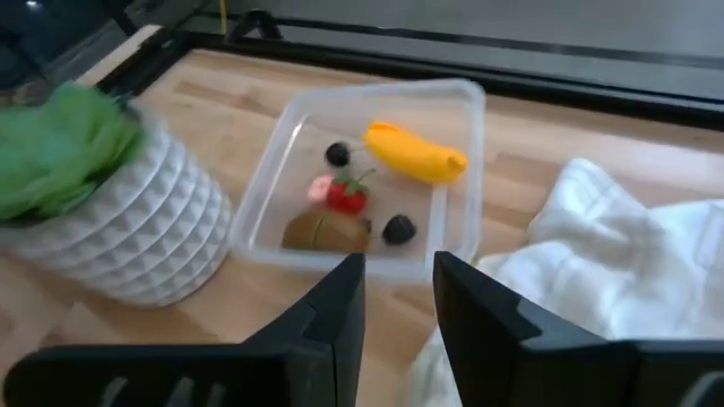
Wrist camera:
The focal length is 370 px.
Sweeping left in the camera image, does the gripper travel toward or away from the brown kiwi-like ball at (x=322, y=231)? toward
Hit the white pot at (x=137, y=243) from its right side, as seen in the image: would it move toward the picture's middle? no
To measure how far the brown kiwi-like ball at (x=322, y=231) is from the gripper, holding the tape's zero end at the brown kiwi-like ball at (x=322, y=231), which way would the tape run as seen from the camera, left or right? right
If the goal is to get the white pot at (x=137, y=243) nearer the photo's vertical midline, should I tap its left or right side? left
